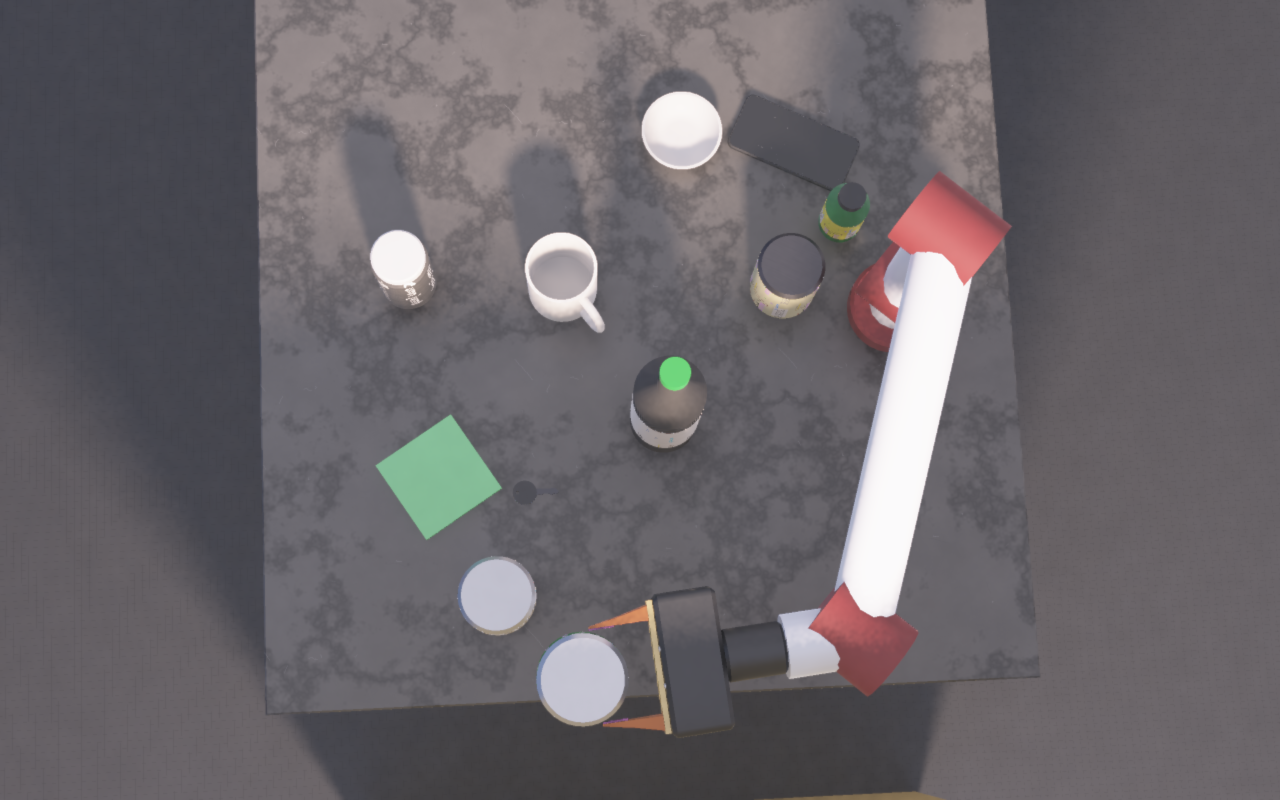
the jar seen at [403, 269] depth from viewpoint: 6.5 ft
distance from camera to the can seen at [497, 595]: 6.7 ft
the spot at pixel [549, 263] camera range: 7.0 ft
the spot at pixel [654, 410] camera distance: 6.2 ft
viewer distance to the spot at pixel [549, 242]: 6.7 ft
